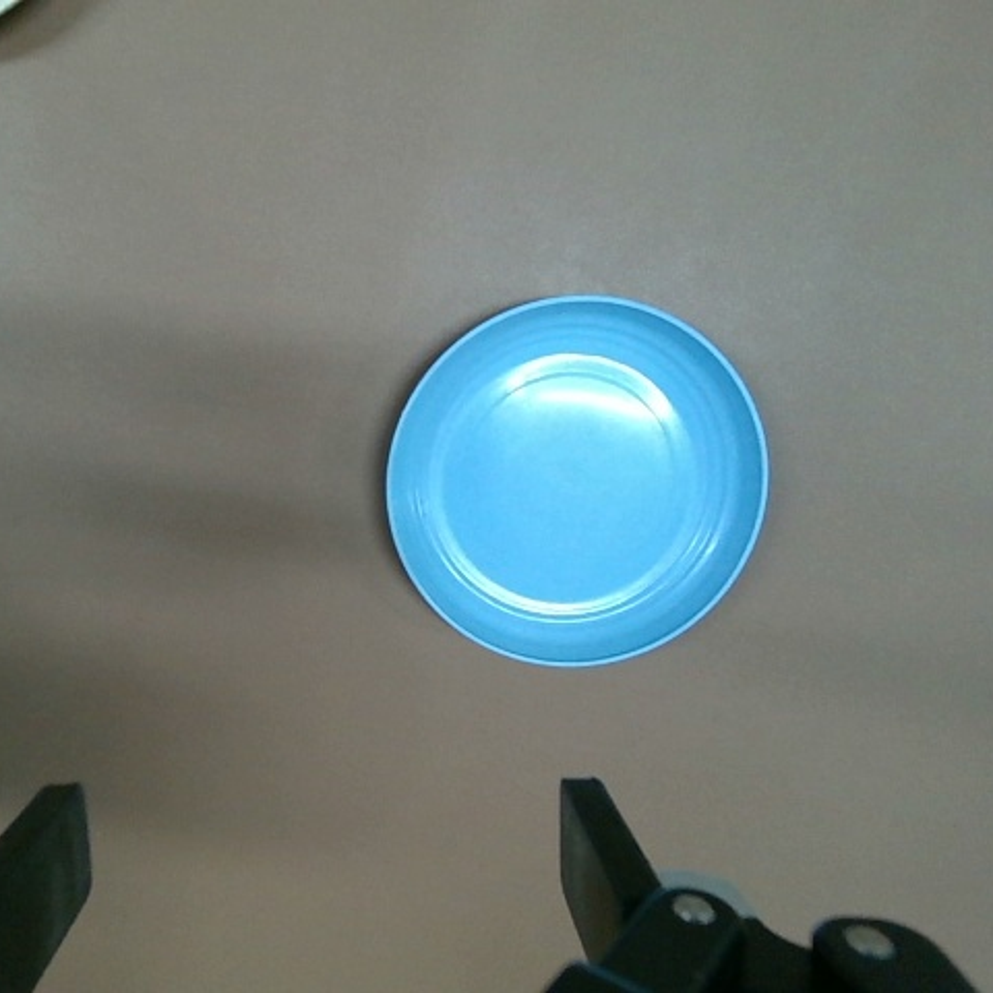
camera depth of the blue plate at (578, 464) ... 17 inches
width of the blue plate at (578, 464) ... 8 inches
